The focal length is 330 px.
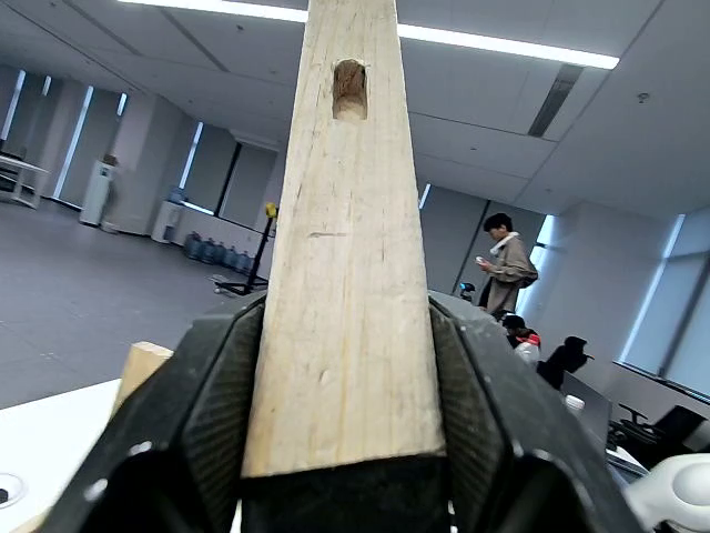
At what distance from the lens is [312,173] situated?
0.317 ft

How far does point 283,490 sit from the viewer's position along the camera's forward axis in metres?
0.06

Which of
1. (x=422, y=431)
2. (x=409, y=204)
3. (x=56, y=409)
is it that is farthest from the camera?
(x=56, y=409)

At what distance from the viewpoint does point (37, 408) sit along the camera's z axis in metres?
0.48

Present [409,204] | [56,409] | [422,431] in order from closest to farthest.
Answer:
[422,431] → [409,204] → [56,409]

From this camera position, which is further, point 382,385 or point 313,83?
point 313,83

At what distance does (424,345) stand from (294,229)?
44 millimetres

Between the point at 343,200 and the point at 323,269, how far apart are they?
0.02 m

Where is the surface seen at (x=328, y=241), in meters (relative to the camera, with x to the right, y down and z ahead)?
(-0.007, -0.011, 0.087)

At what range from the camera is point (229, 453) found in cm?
6.2

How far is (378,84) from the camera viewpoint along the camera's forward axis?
0.11m

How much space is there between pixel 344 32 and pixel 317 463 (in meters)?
0.14

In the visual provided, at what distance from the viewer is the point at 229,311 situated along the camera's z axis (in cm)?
7.6

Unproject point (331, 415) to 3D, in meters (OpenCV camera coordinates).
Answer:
(-0.005, 0.027, 0.068)

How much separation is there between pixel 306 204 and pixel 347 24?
78 mm

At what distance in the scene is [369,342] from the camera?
0.248ft

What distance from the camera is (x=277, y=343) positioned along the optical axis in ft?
0.24

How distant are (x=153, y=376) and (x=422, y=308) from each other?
0.183 feet

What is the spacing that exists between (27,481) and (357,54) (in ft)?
1.78

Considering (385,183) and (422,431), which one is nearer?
(422,431)

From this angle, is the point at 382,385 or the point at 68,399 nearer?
the point at 382,385

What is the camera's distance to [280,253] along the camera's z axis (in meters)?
0.09

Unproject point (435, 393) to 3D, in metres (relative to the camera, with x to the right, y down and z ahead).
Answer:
(0.017, 0.023, 0.071)
